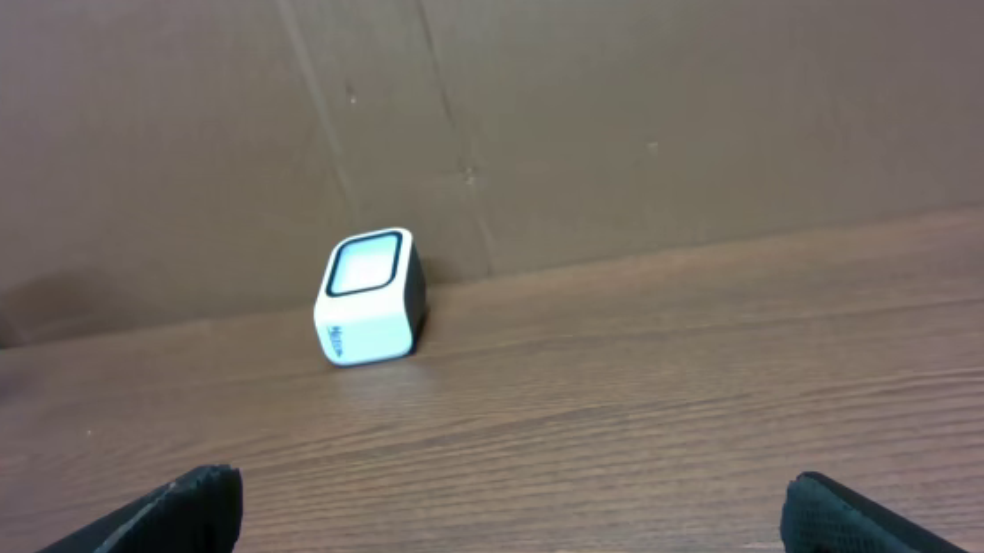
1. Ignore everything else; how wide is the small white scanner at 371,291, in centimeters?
The small white scanner at 371,291: about 10.1 centimeters.
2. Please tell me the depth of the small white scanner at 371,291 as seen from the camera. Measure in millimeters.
It's about 531 millimeters away.
